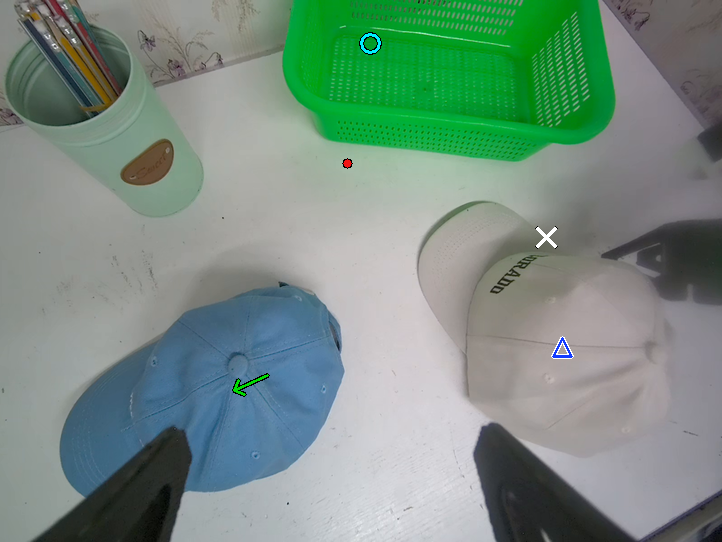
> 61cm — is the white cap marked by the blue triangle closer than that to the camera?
Yes.
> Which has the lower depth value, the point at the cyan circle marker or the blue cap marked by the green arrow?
blue cap marked by the green arrow
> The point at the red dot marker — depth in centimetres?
41.6
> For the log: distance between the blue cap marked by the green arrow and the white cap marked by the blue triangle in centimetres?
27.2
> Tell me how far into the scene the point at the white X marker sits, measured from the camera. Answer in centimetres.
42.4
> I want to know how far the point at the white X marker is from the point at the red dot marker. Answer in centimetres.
27.9
